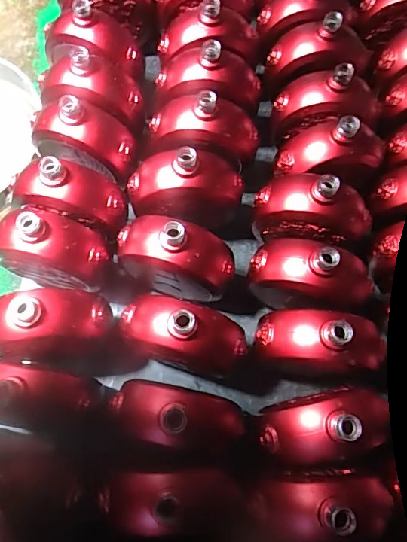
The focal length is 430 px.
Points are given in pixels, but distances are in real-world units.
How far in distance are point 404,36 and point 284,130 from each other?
0.730ft

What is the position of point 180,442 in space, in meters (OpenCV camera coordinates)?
(-0.022, 0.161, 0.407)

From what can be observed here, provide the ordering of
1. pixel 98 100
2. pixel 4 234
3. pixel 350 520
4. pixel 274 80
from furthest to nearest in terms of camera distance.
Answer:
pixel 274 80 > pixel 98 100 > pixel 4 234 > pixel 350 520

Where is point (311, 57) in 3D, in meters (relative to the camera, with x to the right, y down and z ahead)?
(0.141, -0.279, 0.566)

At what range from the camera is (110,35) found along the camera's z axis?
1.851ft

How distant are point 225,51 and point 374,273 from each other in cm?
34.1

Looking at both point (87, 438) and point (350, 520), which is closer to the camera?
point (350, 520)

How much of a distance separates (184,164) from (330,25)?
27.2cm

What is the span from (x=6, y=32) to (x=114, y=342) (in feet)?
3.013

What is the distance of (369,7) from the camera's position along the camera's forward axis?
62.1 centimetres

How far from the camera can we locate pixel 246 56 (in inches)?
23.24

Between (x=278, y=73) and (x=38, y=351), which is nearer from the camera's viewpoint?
(x=38, y=351)

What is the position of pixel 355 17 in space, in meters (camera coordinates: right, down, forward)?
(0.221, -0.369, 0.630)

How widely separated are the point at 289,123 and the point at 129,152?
211 mm

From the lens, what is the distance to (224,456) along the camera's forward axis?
0.422m

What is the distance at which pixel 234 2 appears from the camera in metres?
0.621

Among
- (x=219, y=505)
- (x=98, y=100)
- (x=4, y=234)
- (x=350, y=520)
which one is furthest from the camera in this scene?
(x=98, y=100)

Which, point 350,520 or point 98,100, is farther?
point 98,100

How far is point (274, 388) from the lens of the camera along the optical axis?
54.7 cm

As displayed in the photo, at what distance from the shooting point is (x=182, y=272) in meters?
0.479

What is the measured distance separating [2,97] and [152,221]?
22.34 inches

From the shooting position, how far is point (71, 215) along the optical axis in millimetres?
500

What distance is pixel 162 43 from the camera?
1.946ft
